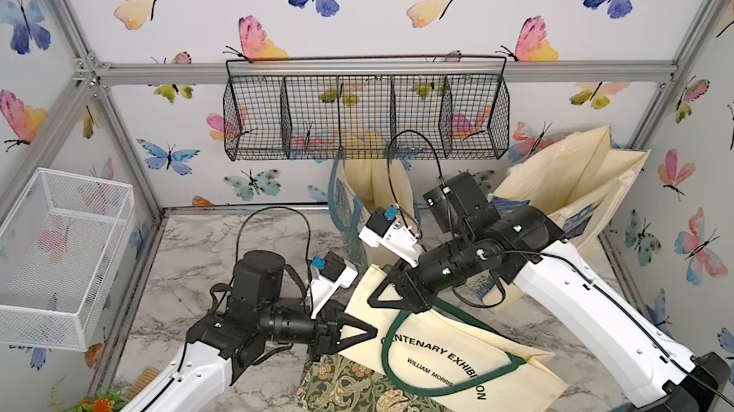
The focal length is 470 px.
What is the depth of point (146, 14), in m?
0.885
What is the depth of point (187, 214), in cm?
125.8
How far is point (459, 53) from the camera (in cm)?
96.0
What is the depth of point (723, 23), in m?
0.857
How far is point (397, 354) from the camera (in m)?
0.730
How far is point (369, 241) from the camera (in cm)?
64.9
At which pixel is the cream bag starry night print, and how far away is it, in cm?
(584, 169), 107.2 cm
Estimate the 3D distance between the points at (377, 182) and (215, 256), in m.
0.440
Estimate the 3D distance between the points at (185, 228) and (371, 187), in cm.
48.7
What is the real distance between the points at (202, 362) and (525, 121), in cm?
89.8
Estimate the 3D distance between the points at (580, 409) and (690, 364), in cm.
50.1
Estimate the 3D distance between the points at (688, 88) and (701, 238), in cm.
30.7
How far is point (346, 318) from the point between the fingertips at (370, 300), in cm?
5.4
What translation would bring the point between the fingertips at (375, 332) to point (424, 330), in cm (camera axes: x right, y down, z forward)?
7.0, -0.7, -2.7
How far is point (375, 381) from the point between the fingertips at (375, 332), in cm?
8.3
